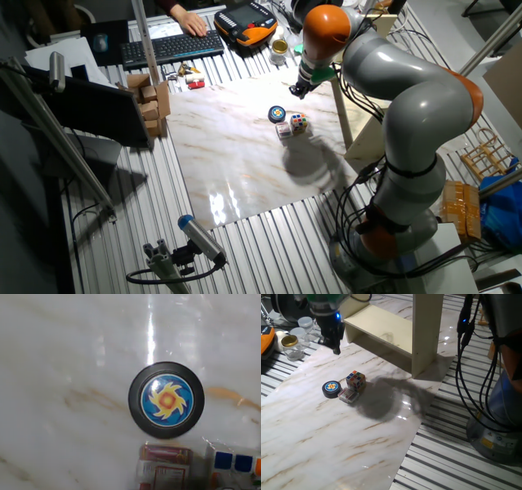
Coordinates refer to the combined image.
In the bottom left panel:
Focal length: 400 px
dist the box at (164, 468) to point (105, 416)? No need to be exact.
8 cm

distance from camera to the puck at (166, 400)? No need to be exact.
37 cm

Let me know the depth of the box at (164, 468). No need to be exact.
38 cm

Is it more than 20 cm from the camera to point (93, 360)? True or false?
True

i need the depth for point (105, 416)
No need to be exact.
41 cm

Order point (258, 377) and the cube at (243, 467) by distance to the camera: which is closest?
The cube at (243, 467)

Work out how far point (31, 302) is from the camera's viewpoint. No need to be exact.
41 cm

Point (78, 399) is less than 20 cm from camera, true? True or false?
False

